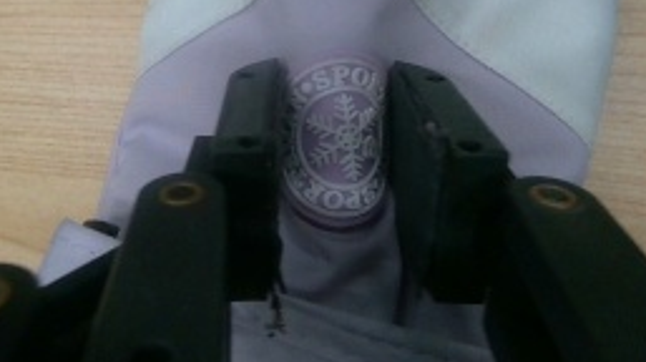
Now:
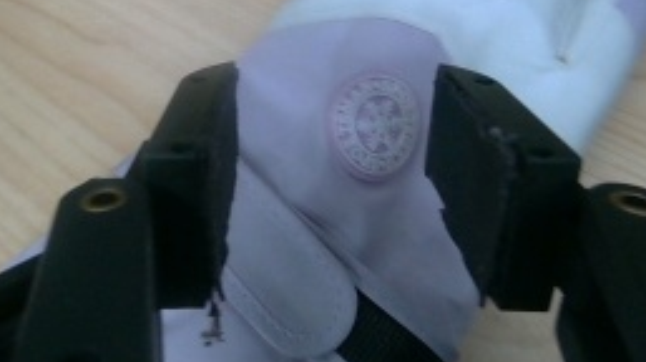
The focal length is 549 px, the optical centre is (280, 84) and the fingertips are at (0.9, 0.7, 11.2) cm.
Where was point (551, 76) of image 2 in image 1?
out of view
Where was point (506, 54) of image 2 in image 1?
out of view
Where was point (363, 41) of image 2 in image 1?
[270, 21]
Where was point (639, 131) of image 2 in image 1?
out of view
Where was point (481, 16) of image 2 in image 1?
out of view
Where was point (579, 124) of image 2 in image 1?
out of view
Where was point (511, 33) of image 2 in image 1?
out of view
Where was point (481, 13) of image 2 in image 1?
out of view
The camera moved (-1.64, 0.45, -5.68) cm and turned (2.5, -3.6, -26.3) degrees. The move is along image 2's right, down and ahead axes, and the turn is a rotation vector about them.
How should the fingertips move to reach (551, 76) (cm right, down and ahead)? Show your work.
In image 1: out of view, so can't triangulate
Depth by eye ≈ 16.5 cm
Right of the camera = (x - centre x) × depth / focal length = (551 - 280) × 16.5 / 549 = 8.1 cm
Down from the camera = (y - centre y) × depth / focal length = (76 - 84) × 16.5 / 549 = -0.2 cm
From the fingertips = (right, down, depth) - fingertips = (8.1, -0.2, 16.5) - (0.9, 0.7, 11.2) = (7.2, -0.9, 5.3) cm
Would closing now pinch that exact spot? no
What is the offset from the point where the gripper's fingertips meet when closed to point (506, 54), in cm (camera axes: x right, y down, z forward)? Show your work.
In image 1: out of view, so can't triangulate
Depth by eye ≈ 16.7 cm
Right of the camera = (x - centre x) × depth / focal length = (506 - 280) × 16.7 / 549 = 6.9 cm
Down from the camera = (y - centre y) × depth / focal length = (54 - 84) × 16.7 / 549 = -0.9 cm
From the fingertips = (right, down, depth) - fingertips = (6.9, -0.9, 16.7) - (0.9, 0.7, 11.2) = (6.0, -1.6, 5.5) cm
Would closing now pinch that exact spot? no
